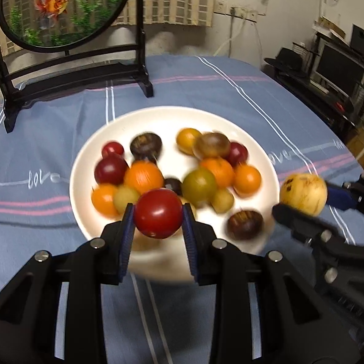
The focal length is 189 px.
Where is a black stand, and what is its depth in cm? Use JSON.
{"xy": [75, 79], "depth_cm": 38.5}
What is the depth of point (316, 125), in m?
0.342
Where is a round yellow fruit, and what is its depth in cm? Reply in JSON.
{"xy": [304, 193], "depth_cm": 9.5}
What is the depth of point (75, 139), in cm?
28.9
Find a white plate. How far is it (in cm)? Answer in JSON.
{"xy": [173, 119], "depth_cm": 30.1}
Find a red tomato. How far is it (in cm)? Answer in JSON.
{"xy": [158, 213], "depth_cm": 10.3}
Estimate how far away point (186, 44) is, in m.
0.966
